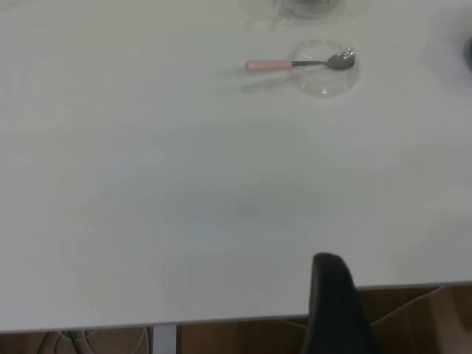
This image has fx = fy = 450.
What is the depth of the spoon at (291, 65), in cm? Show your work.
Actual size ≈ 13.6 cm
Opposite edges: (247, 70), (354, 59)
Size in the image = sqrt((354 - 247)^2 + (70 - 59)^2) = 108 px
Distance from the camera = focal length * actual size / size in the image = 450 * 13.6 / 108 = 56.7 cm
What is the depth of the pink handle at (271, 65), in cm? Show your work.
Actual size ≈ 5.8 cm
Opposite edges: (245, 65), (291, 65)
Size in the image = 291 - 245 = 46 px
Distance from the camera = focal length * actual size / size in the image = 450 * 5.8 / 46 = 56.7 cm
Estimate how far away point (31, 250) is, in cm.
47.5
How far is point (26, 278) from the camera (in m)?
0.463
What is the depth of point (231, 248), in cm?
47.3
